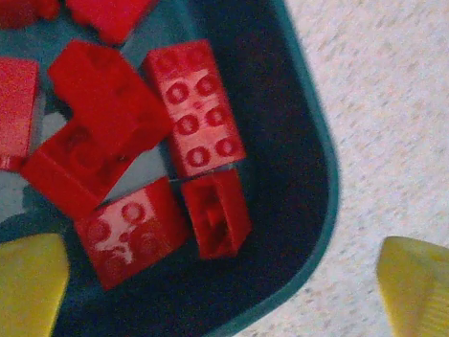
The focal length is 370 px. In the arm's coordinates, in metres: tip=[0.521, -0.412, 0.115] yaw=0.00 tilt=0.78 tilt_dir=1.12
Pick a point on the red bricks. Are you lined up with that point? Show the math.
Red bricks: at (105, 114)
Going straight down, the gripper lands at: (151, 231)
Gap right in the picture ≈ -0.025 m
Gap up in the picture ≈ 0.047 m
Picture right, in the arm's axes = (cos(yaw), sin(yaw)) = (cos(0.00), sin(0.00)) = (1.000, 0.000)
Picture up, in the arm's axes = (-sin(yaw), cos(yaw)) = (0.000, 1.000)
Move = gap right × picture right + gap up × picture up = -0.025 × (1.000, 0.000) + 0.047 × (0.000, 1.000) = (-0.025, 0.047) m
New position = tip + move = (0.521, -0.412) + (-0.025, 0.047) = (0.496, -0.365) m
Length of the move = √((-0.025)² + 0.047²) = 0.053 m
Lined up (within 0.02 m)? 0.053 ≥ 0.02, so no
